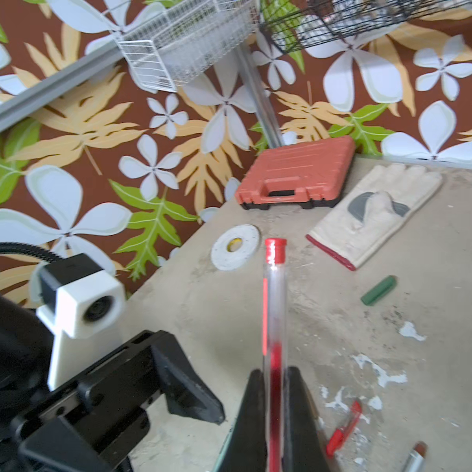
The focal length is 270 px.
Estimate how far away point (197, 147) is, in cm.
72.3
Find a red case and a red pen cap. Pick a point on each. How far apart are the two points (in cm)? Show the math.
Red case: pixel (299, 172), depth ~ 60.1 cm
Red pen cap: pixel (275, 243), depth ~ 9.2 cm
Gap across the image ~ 15.1 cm
Depth gap = 60.1 - 9.2 = 50.9 cm
Straight-line distance = sqrt(gap across the image**2 + depth gap**2) = sqrt(15.1**2 + 50.9**2) = 53.1 cm
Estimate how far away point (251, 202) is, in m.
0.66
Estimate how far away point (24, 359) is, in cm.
21.1
